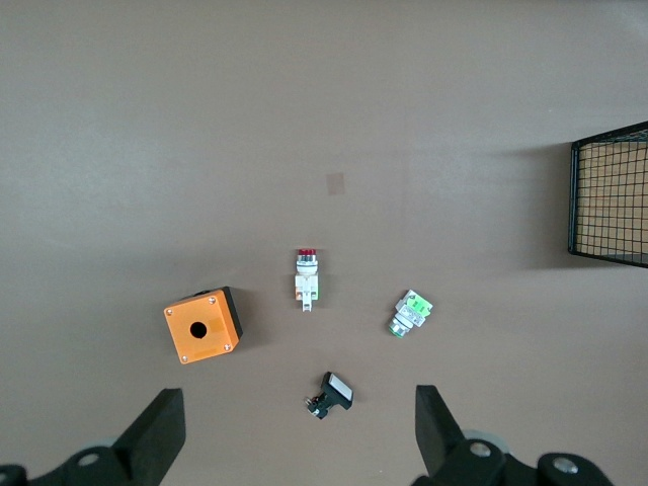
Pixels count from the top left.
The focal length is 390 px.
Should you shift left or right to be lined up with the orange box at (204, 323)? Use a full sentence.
Horizontally, the orange box at (204, 323) is offset from the gripper to the left.
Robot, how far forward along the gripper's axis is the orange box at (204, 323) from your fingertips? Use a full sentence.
In the gripper's forward direction, the gap from the tips to the orange box at (204, 323) measures 33.1 centimeters.
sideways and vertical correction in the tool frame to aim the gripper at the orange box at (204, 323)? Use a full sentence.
The alignment correction needed for the orange box at (204, 323) in the gripper's frame is 14.8 centimeters left and 6.4 centimeters down.
